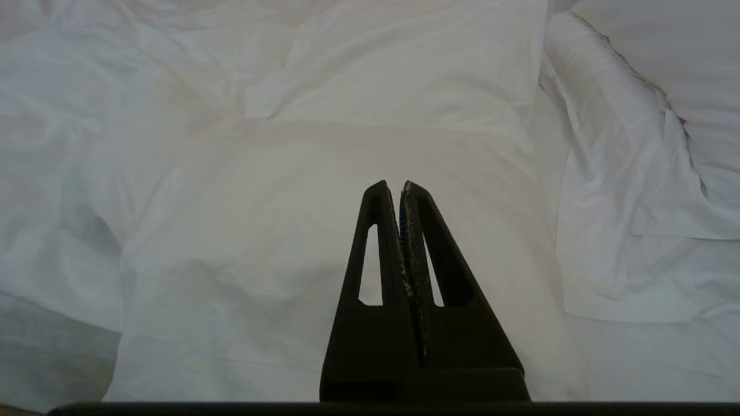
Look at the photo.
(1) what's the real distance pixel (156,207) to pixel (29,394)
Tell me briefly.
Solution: Straight line: 35.5 cm.
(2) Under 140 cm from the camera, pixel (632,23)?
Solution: yes
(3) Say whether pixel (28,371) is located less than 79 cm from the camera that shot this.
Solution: yes
